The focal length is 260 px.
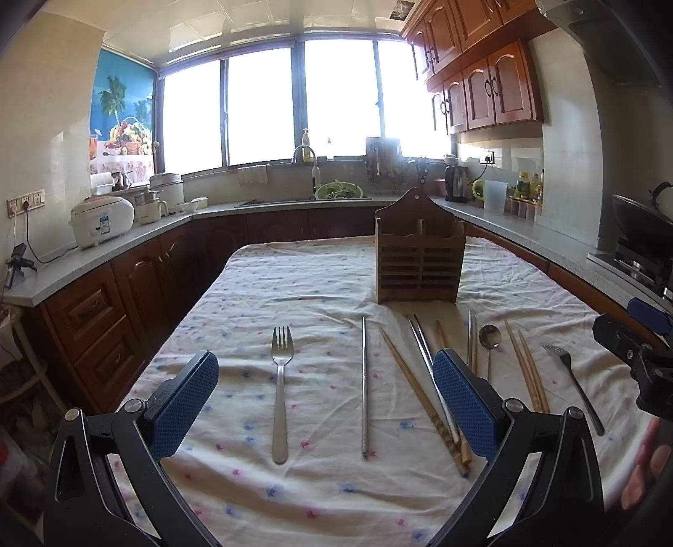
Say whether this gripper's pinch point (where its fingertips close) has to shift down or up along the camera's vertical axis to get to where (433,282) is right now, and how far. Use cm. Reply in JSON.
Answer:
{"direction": "up", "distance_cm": 2.5}

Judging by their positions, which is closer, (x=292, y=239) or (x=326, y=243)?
(x=326, y=243)

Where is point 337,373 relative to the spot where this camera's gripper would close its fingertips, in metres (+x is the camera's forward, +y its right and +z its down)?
(0.148, 0.016, 0.074)

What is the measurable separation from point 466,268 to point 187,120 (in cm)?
242.9

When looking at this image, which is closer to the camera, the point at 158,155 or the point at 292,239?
the point at 292,239

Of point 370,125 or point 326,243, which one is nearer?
point 326,243

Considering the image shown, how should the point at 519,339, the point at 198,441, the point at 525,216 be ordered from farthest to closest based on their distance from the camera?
the point at 525,216
the point at 519,339
the point at 198,441

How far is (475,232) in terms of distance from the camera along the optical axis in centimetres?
92.8

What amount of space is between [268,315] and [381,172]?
155.1 centimetres

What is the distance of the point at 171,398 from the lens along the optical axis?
69 millimetres

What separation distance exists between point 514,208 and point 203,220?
1719 millimetres

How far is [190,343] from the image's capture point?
330 mm

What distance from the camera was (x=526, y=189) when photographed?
3.401 ft

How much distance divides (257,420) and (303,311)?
0.21m

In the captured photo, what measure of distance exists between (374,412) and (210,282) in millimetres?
1544

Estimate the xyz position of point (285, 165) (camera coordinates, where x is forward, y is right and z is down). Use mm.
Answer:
(1799, -287, -824)

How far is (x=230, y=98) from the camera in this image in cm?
175.9

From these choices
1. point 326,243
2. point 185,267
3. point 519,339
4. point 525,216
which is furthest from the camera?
point 185,267

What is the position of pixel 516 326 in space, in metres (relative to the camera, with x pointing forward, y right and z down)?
(0.320, 0.303, 0.079)

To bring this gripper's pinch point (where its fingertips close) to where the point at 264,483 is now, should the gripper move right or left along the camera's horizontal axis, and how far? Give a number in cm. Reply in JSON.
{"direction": "left", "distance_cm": 4.6}

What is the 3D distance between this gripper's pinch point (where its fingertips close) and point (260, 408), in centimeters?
15.3

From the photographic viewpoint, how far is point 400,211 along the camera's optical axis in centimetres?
42.4

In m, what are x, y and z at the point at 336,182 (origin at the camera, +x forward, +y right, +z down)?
(1.666, 0.083, -0.627)

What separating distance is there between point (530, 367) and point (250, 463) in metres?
0.33

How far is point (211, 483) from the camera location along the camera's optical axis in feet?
0.48

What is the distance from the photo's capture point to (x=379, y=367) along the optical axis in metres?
0.28

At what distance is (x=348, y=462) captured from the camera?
17.3 centimetres
